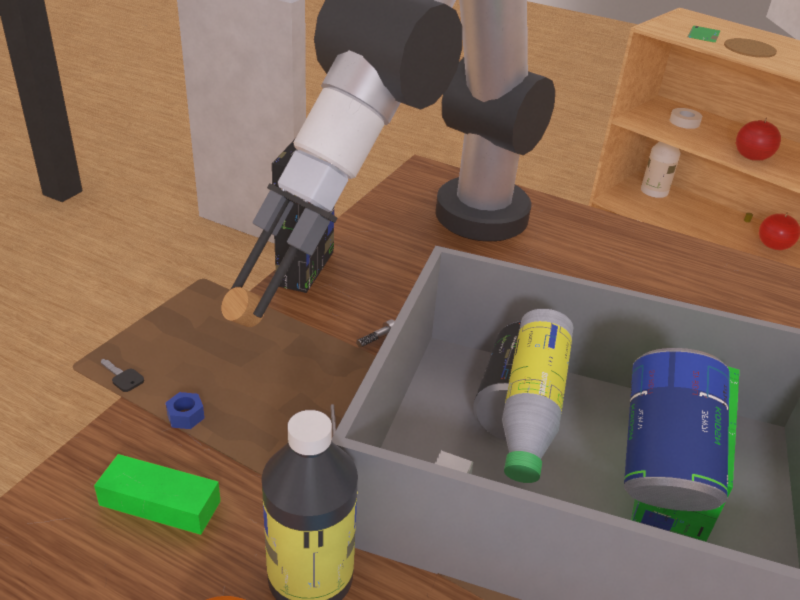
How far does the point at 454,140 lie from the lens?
332.7 centimetres

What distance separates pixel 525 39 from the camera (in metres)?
0.927

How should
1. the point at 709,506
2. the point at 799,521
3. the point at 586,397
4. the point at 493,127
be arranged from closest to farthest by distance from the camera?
the point at 709,506, the point at 799,521, the point at 586,397, the point at 493,127

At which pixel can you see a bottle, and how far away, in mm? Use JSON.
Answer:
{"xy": [310, 513], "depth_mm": 546}

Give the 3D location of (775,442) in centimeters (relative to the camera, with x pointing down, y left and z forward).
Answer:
(14.4, -38.1, 79.8)

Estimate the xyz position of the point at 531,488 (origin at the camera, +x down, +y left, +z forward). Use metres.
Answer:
(0.175, -0.122, 0.730)

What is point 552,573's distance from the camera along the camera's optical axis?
0.608 meters

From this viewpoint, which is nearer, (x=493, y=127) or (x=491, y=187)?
(x=493, y=127)

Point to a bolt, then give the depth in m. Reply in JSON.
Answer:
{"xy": [376, 334], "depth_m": 0.875}

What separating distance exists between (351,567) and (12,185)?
2630 mm

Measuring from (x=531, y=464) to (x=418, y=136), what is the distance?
281.8 cm

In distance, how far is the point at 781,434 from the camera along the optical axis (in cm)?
80.7

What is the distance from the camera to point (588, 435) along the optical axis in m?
0.789

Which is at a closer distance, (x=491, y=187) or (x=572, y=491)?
(x=572, y=491)

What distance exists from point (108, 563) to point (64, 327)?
5.632 ft

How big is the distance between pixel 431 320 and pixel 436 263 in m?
0.081

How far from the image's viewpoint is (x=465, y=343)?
88.5 cm

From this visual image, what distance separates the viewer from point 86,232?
101.99 inches

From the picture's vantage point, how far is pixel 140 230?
2621 millimetres
